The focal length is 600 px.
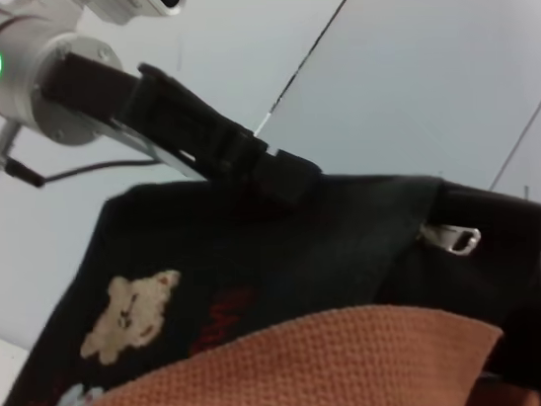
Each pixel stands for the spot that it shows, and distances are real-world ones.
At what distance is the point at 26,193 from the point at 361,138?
412 millimetres

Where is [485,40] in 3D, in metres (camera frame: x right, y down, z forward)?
(0.240, -0.182, 0.678)

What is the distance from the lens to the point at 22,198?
732mm

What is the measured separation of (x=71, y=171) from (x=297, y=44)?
34.5 centimetres

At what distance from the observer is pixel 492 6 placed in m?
0.693

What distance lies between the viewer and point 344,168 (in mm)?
717

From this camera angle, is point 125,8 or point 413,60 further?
point 413,60

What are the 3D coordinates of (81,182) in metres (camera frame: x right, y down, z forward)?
(-0.237, -0.026, 0.756)

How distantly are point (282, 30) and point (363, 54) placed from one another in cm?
11.8

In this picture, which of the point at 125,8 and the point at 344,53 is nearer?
the point at 125,8

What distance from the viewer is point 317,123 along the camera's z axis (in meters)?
0.777

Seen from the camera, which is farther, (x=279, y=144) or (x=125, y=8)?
(x=279, y=144)

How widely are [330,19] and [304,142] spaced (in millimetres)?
187

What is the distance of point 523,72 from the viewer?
0.630 metres

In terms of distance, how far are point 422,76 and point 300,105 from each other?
0.170 meters

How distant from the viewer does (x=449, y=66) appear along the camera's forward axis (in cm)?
69.2

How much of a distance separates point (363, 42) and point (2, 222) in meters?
0.506

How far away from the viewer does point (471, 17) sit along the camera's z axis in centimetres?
70.5

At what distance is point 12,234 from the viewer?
0.738m

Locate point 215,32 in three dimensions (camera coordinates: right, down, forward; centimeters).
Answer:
(-7.0, -22.0, 77.9)

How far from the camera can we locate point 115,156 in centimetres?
76.8
